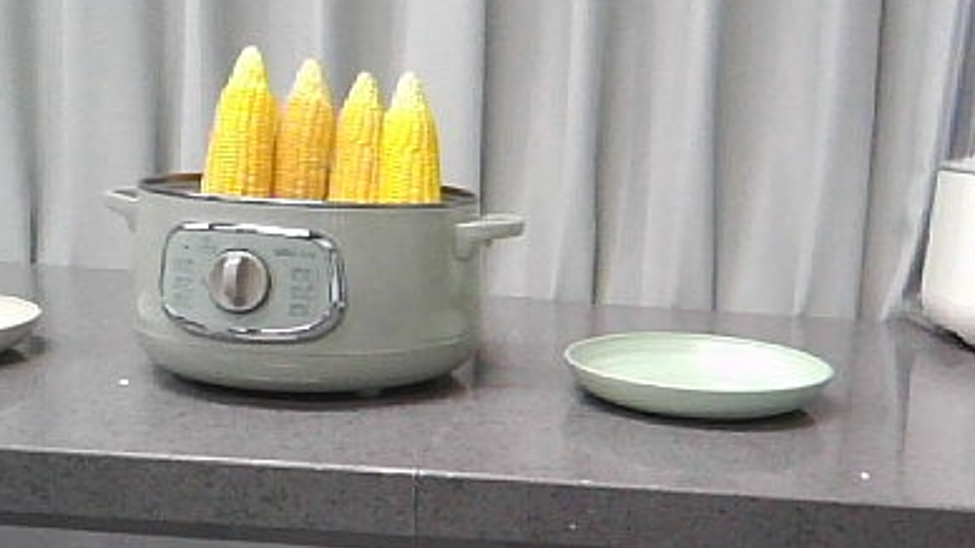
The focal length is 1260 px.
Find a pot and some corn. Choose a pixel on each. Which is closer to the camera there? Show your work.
Pot: at (260, 292), depth ≈ 79.6 cm
Corn: at (237, 167), depth ≈ 92.1 cm
Comparison: 79.6 < 92.1
Answer: pot
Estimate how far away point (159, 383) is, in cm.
87.4
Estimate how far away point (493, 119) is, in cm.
131.5
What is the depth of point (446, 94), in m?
1.29
